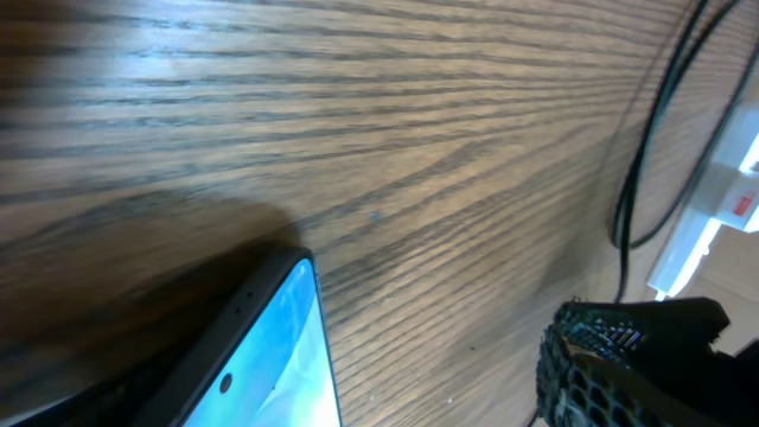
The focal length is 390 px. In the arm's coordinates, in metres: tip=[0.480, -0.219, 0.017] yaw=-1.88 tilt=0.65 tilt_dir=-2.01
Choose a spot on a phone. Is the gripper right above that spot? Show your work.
Phone: pixel (252, 380)
Going straight down, the gripper lands at: (321, 290)
Error right in the picture ≈ -0.028 m
Error up in the picture ≈ 0.006 m (measured in the arm's xy plane; from this camera angle, the point appears below the landing spot)
Picture right, in the arm's axes = (cos(yaw), sin(yaw)) = (cos(-1.88), sin(-1.88)) = (-0.304, -0.953)
Picture up, in the arm's axes = (-sin(yaw), cos(yaw)) = (0.953, -0.304)
Move = error right × picture right + error up × picture up = -0.028 × (-0.304, -0.953) + 0.006 × (0.953, -0.304) = (0.014, 0.025) m
Goal = tip + move = (0.480, -0.219) + (0.014, 0.025) = (0.494, -0.194) m
Length of the move = √(0.014² + 0.025²) = 0.029 m
Lined up (within 0.02 m)? 0.029 ≥ 0.02, so no
